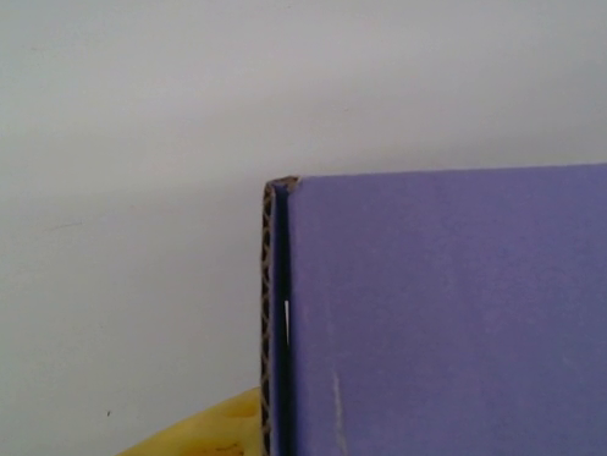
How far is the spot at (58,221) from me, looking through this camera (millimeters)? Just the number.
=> 278
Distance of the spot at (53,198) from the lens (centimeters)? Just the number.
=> 28.6
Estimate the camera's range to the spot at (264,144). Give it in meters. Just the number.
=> 0.326
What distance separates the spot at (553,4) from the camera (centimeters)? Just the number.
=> 45.4
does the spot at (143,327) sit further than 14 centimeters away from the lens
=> Yes
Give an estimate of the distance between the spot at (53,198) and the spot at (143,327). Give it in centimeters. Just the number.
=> 10.5
